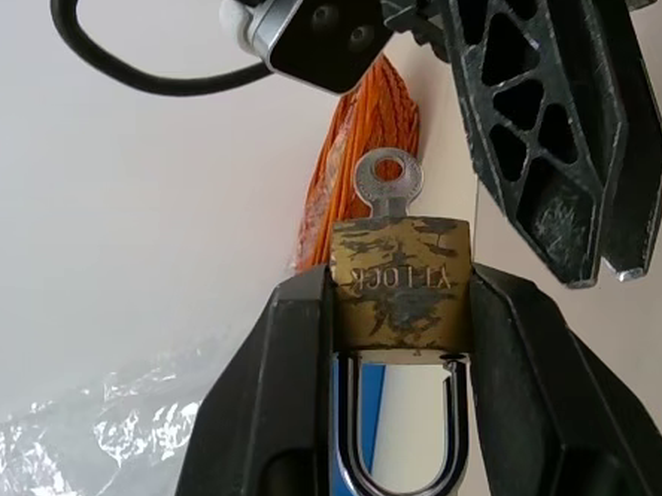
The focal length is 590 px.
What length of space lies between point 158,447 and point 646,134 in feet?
1.704

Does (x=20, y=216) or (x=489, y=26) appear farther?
(x=20, y=216)

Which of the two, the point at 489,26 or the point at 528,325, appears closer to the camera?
the point at 528,325

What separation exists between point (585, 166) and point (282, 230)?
2.138 ft

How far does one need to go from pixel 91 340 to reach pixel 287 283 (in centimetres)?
61.8

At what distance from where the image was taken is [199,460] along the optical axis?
0.061 metres

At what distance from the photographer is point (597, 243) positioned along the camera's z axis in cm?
9.5

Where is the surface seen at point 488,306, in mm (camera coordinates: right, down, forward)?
(23, 8, 85)

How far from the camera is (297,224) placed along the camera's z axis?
745 millimetres

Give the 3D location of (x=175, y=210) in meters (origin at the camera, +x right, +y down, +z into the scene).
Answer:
(-0.190, -0.045, 0.726)

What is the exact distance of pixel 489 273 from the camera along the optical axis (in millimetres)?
92

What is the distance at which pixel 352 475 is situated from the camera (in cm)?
9.5

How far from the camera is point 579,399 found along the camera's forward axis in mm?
64

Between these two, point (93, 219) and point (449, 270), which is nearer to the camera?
point (449, 270)

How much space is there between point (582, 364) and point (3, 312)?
2.262 ft

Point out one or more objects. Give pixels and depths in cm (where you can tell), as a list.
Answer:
- brass padlock [401, 280]: 9.4 cm
- silvery shackle [395, 471]
- key [386, 182]: 10.4 cm

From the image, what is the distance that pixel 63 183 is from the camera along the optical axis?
70.3 cm

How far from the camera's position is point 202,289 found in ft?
2.274
